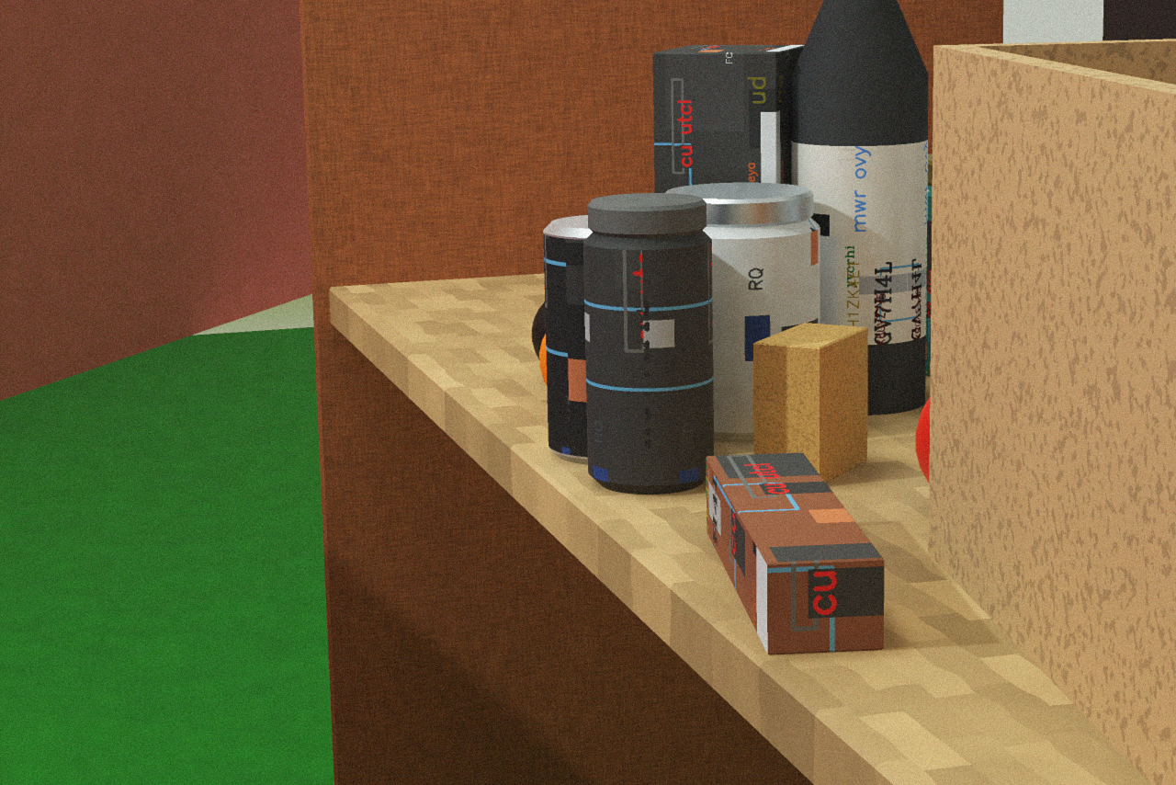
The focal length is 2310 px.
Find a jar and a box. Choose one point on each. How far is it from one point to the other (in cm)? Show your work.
Jar: pixel (649, 342), depth: about 110.1 cm
Box: pixel (813, 395), depth: about 112.2 cm
Offset across the image: about 8.4 cm
Depth offset = 112.2 - 110.1 = 2.1 cm
Total distance = sqrt(offset across the image^2 + depth offset^2) = sqrt(8.4^2 + 2.1^2) = 8.7 cm
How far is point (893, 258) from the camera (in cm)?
127.3
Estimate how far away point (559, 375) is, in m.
1.18
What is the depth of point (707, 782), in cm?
194.9
